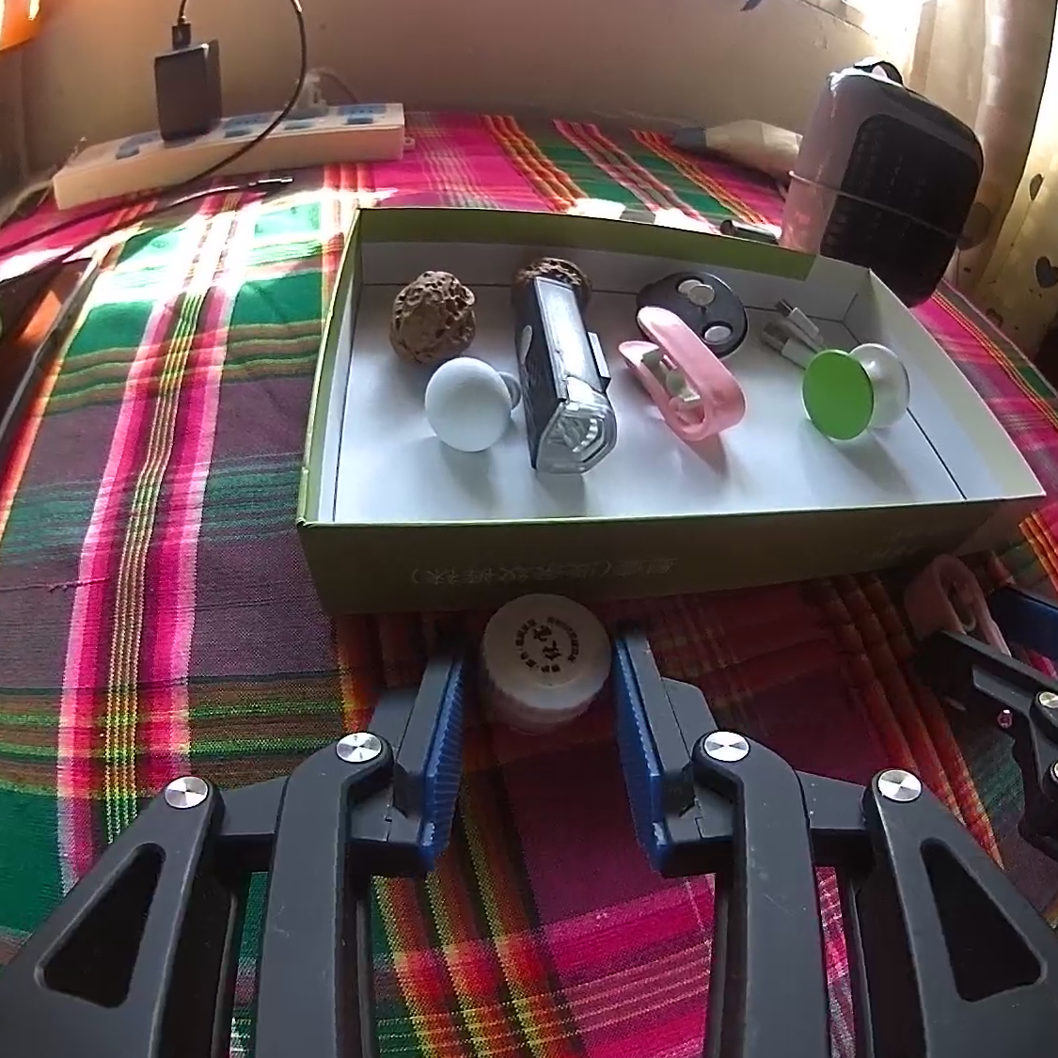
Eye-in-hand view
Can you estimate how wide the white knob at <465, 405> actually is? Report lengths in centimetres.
2.5 centimetres
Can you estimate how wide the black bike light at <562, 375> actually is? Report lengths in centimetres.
2.5 centimetres
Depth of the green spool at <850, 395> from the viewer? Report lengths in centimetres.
18.5 centimetres
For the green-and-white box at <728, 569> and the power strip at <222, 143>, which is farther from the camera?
the power strip
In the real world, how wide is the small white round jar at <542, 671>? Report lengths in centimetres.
2.6 centimetres
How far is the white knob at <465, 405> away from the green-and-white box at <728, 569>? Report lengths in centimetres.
8.0 centimetres
